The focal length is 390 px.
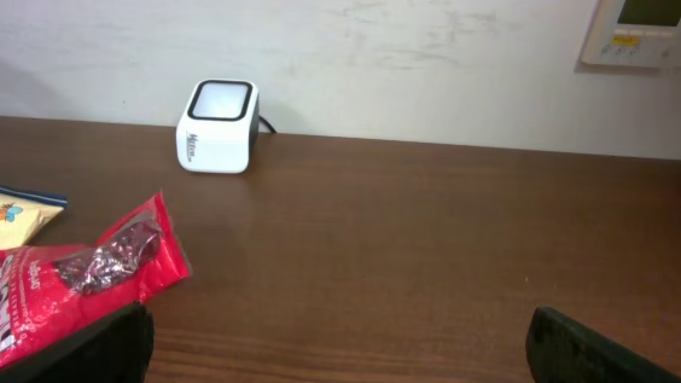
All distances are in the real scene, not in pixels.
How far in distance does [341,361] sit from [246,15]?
1.519 feet

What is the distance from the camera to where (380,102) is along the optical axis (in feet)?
1.943

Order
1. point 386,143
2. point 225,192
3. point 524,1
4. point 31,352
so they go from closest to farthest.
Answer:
1. point 31,352
2. point 225,192
3. point 524,1
4. point 386,143

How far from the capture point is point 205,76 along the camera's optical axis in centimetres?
58.2

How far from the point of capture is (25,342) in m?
0.256

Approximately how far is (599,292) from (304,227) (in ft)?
0.932

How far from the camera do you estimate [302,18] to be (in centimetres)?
53.3

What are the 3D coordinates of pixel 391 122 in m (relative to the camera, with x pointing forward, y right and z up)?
(0.610, 0.080, 0.107)

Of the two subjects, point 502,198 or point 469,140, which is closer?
point 502,198

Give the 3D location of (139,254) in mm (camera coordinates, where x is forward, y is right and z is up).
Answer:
(307, -158, -49)

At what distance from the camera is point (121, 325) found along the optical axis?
0.273 ft

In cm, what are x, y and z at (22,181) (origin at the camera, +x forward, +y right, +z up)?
(45.8, -37.8, 1.1)

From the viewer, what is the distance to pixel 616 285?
0.367 m

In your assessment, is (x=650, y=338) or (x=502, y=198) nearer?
(x=650, y=338)

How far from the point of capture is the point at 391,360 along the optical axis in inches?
11.17

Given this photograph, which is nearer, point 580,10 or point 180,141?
point 180,141

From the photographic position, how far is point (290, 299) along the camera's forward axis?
32.8cm

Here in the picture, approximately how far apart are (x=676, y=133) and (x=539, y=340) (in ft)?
2.335

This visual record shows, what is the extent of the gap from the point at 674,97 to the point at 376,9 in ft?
1.513

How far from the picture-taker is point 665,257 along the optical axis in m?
0.408

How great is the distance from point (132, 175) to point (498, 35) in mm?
518

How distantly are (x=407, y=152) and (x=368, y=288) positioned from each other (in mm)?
299

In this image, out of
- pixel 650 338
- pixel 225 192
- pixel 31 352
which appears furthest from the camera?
pixel 225 192
